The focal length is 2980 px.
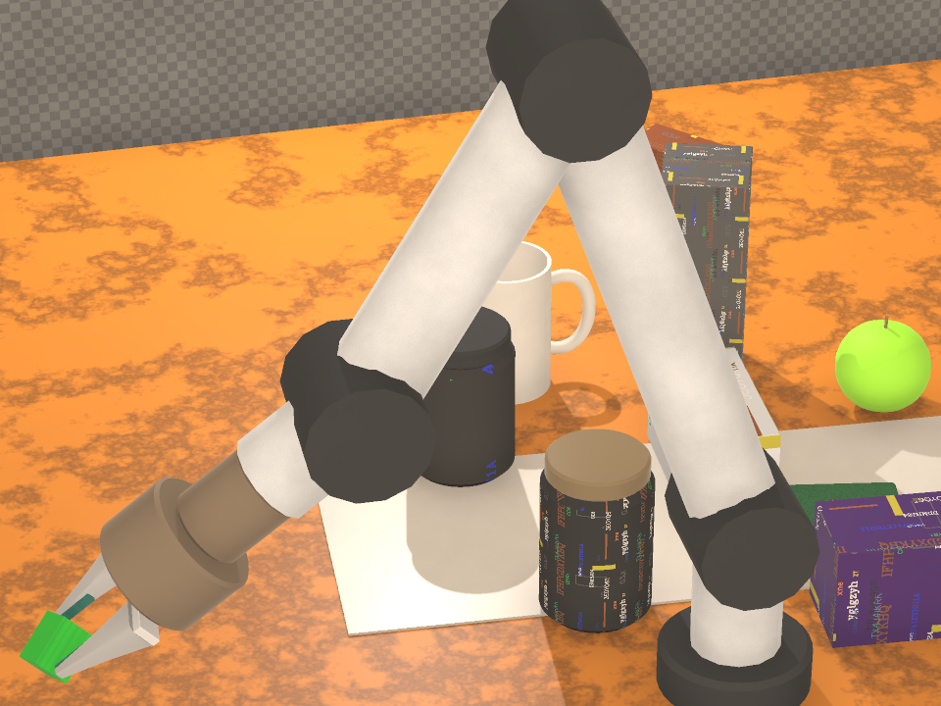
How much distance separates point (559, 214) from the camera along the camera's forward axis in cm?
257.0

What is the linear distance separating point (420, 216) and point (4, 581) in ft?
1.70

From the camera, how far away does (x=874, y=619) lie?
6.606 feet

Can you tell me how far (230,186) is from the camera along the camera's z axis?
2.62 meters

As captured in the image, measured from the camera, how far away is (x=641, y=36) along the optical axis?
275.2cm

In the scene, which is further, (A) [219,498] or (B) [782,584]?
(B) [782,584]

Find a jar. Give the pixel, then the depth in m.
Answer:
(474, 406), 2.153 m

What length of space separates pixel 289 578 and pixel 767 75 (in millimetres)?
917

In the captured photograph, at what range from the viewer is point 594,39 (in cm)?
168.0

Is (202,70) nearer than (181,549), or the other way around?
(181,549)

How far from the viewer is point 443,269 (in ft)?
5.67

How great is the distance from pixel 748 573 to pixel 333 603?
326 millimetres

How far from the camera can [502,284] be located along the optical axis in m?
2.24

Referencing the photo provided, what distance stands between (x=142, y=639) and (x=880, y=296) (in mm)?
868

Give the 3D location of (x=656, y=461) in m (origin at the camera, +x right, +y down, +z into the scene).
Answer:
(0.138, 0.081, 2.223)

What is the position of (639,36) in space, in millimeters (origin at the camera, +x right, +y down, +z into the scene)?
(156, -291, 2751)

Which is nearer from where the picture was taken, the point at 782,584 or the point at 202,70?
the point at 782,584

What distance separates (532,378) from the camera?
2.29 m
